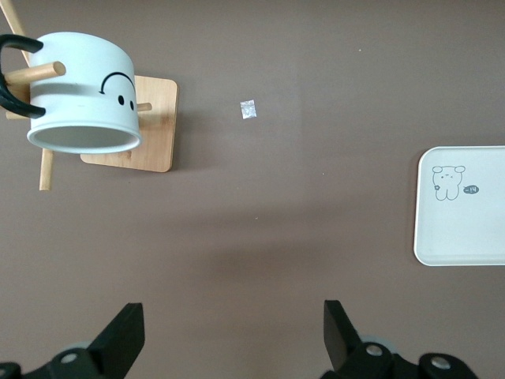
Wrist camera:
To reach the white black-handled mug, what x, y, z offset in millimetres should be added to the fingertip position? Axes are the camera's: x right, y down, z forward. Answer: (-133, -130, 87)
